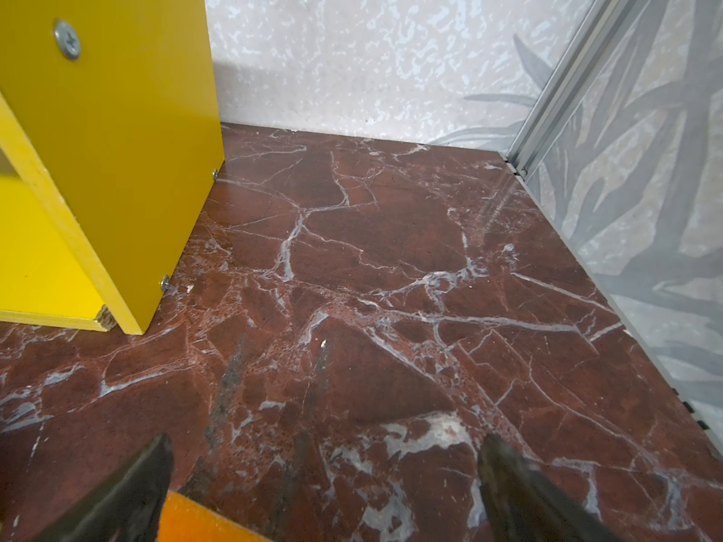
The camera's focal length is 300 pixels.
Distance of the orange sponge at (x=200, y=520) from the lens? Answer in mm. About 117mm
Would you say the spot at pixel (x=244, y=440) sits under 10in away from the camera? Yes
